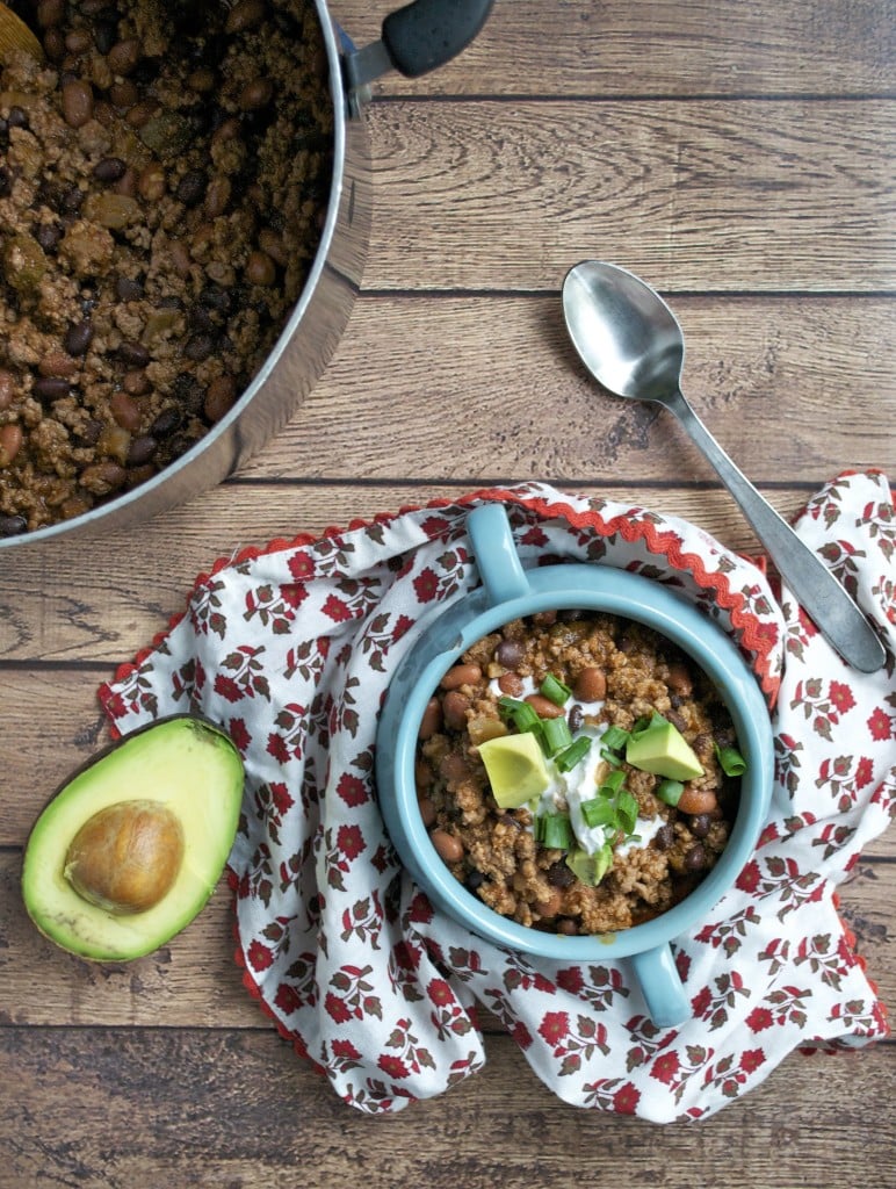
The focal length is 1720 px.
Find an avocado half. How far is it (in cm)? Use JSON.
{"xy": [136, 841], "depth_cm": 57.0}
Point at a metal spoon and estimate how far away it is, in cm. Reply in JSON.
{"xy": [652, 375], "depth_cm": 64.2}
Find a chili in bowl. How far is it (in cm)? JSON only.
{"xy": [573, 764], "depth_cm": 56.7}
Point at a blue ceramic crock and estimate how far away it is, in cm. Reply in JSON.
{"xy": [544, 597], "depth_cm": 57.5}
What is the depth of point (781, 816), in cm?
61.4
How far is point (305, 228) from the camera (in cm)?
59.7
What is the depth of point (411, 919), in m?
0.624
